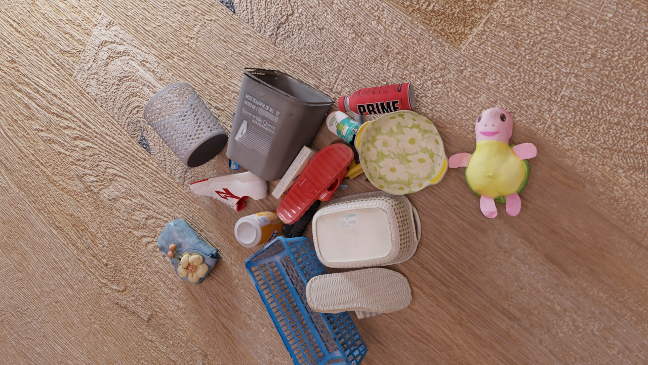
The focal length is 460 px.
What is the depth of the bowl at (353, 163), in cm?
116.3
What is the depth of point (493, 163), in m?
0.96
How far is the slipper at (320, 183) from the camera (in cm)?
114.3
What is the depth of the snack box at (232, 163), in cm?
125.8
